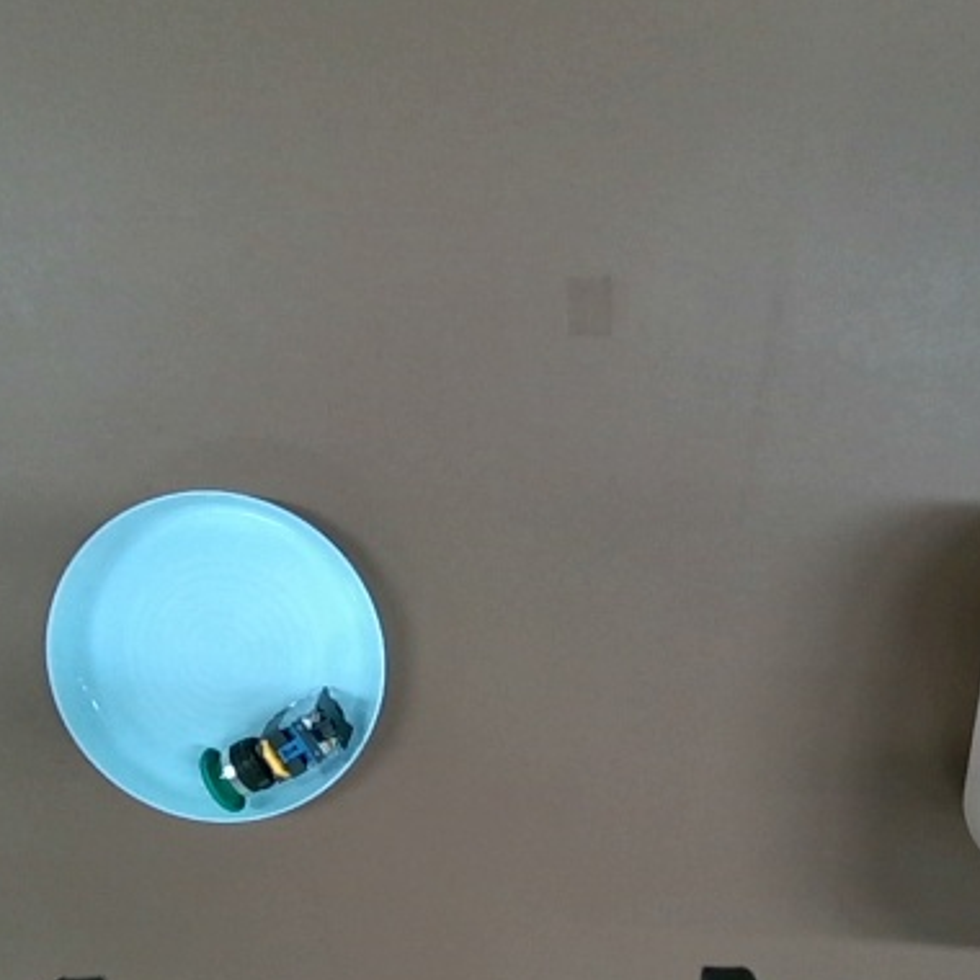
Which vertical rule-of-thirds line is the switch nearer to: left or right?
Left.
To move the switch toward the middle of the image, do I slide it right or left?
Right.
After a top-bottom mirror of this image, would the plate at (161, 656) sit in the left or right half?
Left.
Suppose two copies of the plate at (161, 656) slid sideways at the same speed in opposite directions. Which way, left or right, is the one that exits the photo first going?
Left.
